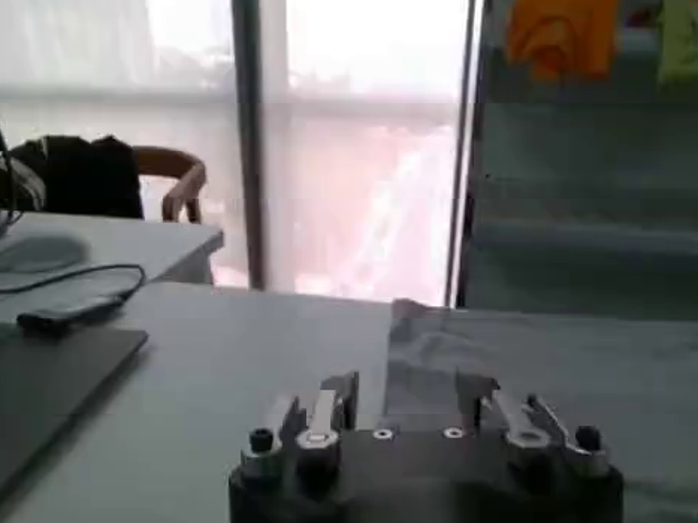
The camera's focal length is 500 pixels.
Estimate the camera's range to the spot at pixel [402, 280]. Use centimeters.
168 centimeters.
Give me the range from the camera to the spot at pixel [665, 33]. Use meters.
0.81 meters.
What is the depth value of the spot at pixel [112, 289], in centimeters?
52 centimeters.
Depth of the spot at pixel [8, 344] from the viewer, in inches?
16 inches.
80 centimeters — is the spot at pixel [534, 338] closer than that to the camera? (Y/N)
Y.
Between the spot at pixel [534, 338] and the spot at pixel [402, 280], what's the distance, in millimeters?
1252 millimeters.
